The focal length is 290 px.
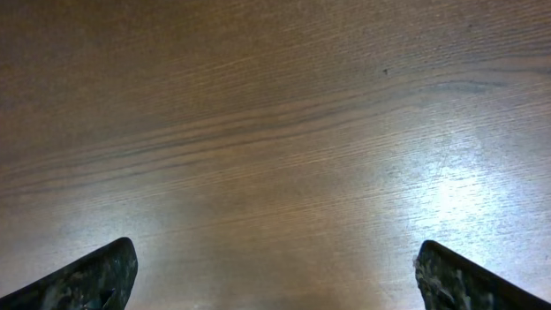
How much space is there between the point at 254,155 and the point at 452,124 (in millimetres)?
165

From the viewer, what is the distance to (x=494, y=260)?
0.28m

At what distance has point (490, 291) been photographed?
64 millimetres

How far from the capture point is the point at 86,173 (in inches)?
10.66

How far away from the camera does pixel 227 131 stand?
245 mm

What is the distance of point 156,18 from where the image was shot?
0.21m

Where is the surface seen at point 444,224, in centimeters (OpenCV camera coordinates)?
(15.9, 6.6, 26.8)

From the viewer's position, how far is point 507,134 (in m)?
0.23

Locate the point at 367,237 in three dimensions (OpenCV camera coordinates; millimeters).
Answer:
(90, 80, 279)

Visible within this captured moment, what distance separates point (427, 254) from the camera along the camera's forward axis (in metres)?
0.09

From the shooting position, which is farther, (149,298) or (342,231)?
(149,298)

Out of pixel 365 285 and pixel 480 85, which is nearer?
pixel 480 85

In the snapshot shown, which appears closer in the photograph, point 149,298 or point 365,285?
point 365,285

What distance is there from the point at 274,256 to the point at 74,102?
23.3cm

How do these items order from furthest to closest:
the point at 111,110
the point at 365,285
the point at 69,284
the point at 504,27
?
the point at 365,285
the point at 111,110
the point at 504,27
the point at 69,284

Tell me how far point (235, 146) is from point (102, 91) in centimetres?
11.9

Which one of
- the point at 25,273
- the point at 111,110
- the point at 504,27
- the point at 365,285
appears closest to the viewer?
the point at 504,27

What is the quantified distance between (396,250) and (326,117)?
155 millimetres

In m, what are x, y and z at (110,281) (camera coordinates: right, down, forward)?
(-0.047, 0.036, 0.082)

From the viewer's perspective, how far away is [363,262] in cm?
29.1

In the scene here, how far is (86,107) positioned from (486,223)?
37.6 centimetres

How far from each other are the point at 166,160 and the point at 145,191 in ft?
0.14

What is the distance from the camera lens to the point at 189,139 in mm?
250
